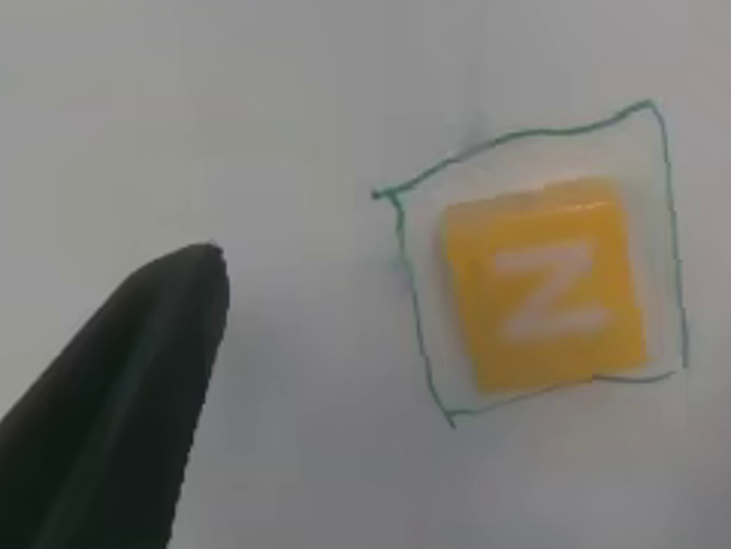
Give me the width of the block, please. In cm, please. roughly 3.1 centimeters
